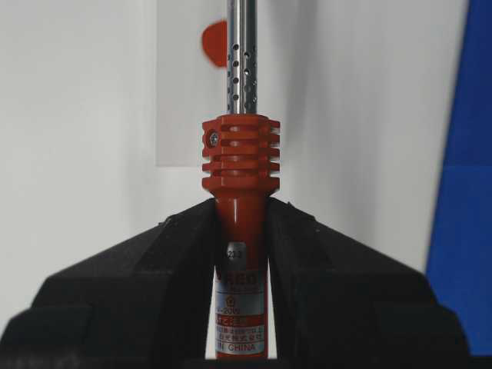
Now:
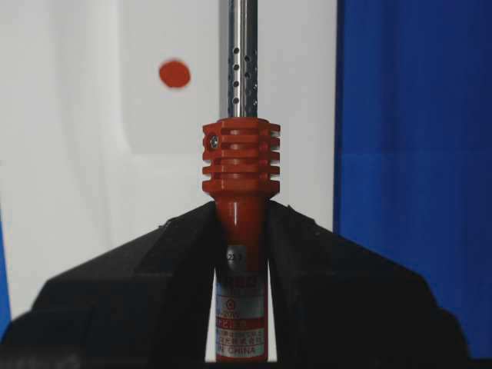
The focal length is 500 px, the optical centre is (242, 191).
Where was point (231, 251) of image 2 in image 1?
moved
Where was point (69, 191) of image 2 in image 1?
[74, 214]
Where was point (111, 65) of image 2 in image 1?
[139, 39]
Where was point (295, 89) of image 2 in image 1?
[397, 83]
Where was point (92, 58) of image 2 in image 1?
[111, 27]
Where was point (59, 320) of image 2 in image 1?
on the gripper
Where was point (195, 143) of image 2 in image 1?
hidden
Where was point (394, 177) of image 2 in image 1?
out of view
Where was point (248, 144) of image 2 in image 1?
moved
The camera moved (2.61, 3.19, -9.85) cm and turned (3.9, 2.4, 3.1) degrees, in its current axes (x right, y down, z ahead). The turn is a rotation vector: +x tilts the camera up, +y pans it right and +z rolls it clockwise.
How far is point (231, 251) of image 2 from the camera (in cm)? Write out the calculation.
Match in image 1: it moved, so can't triangulate
Estimated depth ≈ 14.8 cm
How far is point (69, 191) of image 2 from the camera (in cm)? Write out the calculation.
Match in image 1: (74, 214)
Lens distortion: small
Corrected for the turn = (74, 214) rotated by (-3.9, -2.4, -3.1) degrees = (52, 259)
Shift in y = 259 − 191 = 68 px
Pixels from centre = 259 − 191 = 68 px
Depth = (focal length × move down − pixels from centre × move ahead) ÷ shift = (500 × 3.19 − 68 × (-9.85)) ÷ 68 = (1595 − (-669.8)) ÷ 68 = 2264.8 ÷ 68 = 33.3 cm
